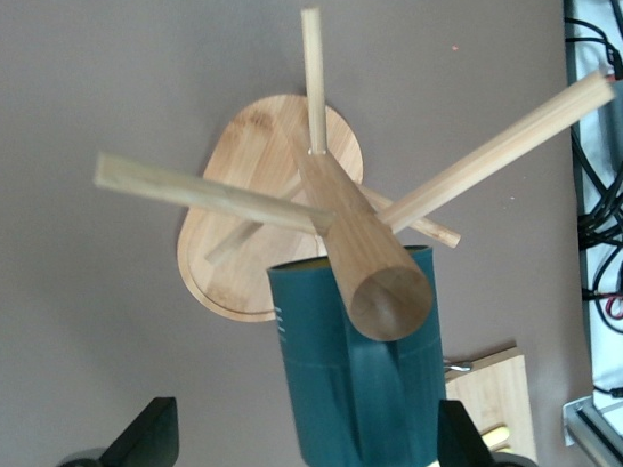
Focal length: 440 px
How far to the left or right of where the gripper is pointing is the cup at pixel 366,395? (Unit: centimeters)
Right by 2 centimetres

